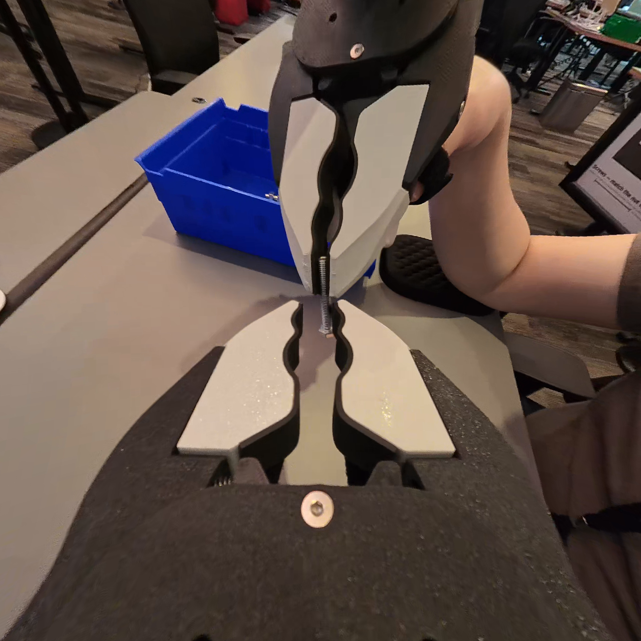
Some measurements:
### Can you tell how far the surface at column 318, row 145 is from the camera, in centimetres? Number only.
12.5

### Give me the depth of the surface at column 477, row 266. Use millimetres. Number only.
320

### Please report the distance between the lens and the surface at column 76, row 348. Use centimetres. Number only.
27.3

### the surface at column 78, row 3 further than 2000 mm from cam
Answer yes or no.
Yes

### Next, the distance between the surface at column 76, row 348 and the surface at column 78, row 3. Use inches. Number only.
192.7

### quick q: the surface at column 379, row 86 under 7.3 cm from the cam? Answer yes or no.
No

